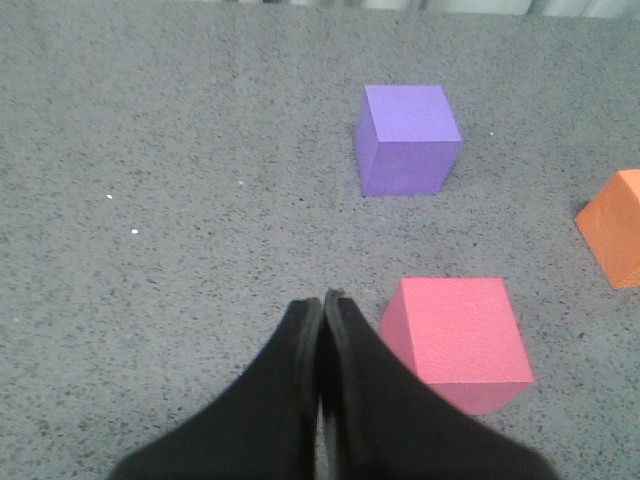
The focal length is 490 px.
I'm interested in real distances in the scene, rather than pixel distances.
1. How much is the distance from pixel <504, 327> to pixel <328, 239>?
about 13.8 cm
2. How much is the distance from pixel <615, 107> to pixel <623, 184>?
about 18.7 cm
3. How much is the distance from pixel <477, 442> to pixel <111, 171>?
about 36.4 cm
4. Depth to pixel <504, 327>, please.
about 26.1 cm
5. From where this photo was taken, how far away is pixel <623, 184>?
about 33.9 cm
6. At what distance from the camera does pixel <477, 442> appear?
about 6.3 cm
